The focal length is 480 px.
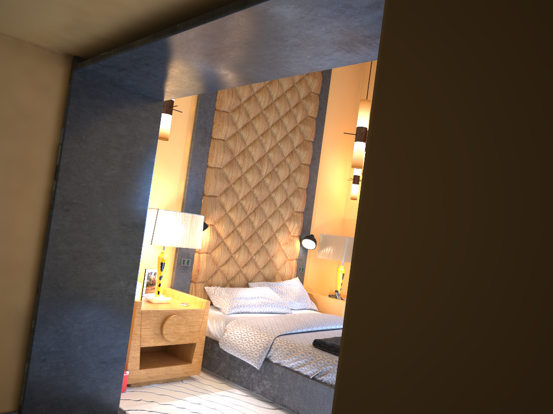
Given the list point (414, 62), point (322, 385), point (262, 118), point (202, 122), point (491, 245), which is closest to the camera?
point (491, 245)

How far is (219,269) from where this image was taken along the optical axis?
16.4ft

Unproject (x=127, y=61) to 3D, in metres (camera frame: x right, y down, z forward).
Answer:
(-0.75, -0.78, 2.39)

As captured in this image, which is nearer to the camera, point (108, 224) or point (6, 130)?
point (6, 130)

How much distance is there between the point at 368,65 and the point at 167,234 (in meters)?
4.05

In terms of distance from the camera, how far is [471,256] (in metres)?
0.44

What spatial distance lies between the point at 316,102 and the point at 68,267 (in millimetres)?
3911

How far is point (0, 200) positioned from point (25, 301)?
0.57 m

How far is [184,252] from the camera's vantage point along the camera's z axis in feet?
15.5

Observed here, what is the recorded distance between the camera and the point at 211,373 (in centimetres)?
439

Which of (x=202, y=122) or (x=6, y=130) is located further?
(x=202, y=122)

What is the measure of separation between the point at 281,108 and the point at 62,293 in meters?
3.43

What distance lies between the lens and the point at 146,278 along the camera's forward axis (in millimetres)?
4335

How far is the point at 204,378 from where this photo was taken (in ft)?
13.8

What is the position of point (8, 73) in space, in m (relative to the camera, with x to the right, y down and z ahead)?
(-1.40, -0.75, 2.49)

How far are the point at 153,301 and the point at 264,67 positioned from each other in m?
2.53

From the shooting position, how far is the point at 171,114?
3.76 m

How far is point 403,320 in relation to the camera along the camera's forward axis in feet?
1.57

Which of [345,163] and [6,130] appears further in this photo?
[345,163]

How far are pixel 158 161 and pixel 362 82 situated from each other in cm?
338

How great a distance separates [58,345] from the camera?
8.96ft

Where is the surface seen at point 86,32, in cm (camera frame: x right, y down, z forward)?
(-92, -89, 231)

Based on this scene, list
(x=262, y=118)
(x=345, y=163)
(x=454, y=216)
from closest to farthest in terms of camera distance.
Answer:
(x=454, y=216) < (x=262, y=118) < (x=345, y=163)
